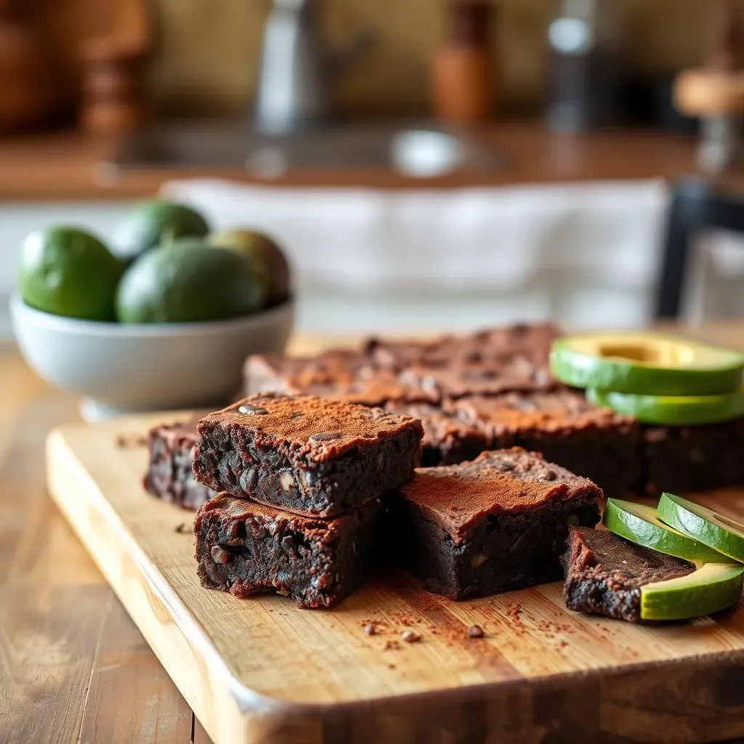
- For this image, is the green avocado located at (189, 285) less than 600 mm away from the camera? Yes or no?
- no
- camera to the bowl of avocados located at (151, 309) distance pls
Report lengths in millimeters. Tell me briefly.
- Estimated at 903 mm.
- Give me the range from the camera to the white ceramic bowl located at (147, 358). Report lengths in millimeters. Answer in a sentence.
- The camera is 912 mm from the white ceramic bowl located at (147, 358).
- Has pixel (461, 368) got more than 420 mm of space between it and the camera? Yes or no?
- yes
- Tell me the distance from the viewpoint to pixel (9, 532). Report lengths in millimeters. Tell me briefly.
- About 836 mm.
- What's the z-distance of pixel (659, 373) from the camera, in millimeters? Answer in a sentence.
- It's about 836 mm away.
